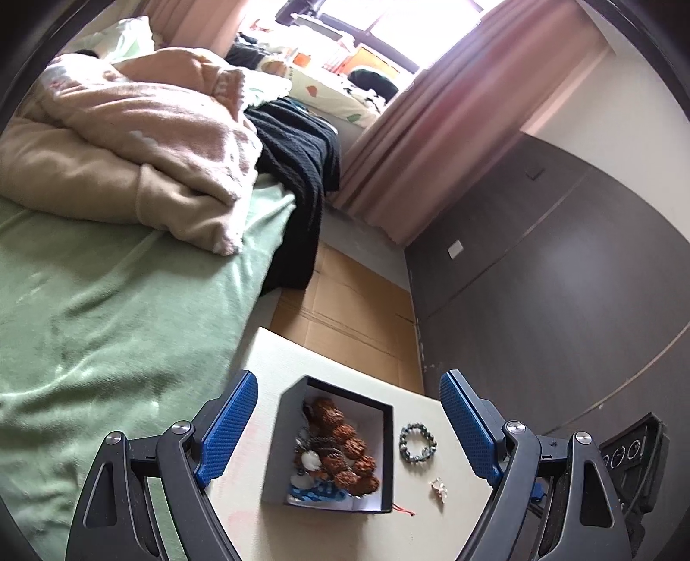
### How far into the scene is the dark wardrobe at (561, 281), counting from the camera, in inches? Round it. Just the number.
27

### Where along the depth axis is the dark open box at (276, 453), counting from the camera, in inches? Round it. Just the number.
8

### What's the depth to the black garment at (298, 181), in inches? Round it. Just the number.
21

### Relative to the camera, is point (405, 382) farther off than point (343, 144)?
no

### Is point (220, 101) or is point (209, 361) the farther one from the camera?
point (220, 101)

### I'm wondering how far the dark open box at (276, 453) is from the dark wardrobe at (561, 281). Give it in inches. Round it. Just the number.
37

